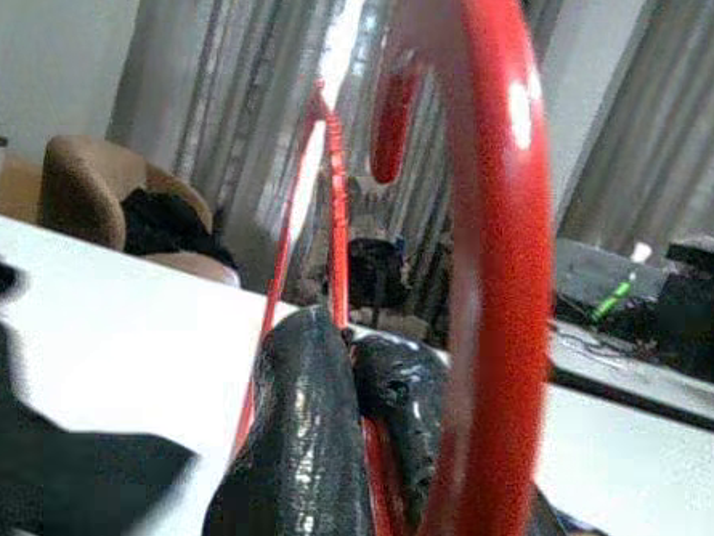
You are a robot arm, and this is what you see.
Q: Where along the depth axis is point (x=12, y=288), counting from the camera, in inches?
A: The camera is 14.8 inches from point (x=12, y=288).
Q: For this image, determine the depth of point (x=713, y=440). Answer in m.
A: Estimated at 0.813 meters.
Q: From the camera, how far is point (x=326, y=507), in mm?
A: I'd estimate 59 millimeters.
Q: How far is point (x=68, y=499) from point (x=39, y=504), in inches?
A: Estimated: 0.6 inches.
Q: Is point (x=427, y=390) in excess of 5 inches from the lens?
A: no
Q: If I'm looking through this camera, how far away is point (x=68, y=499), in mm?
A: Roughly 259 millimeters.
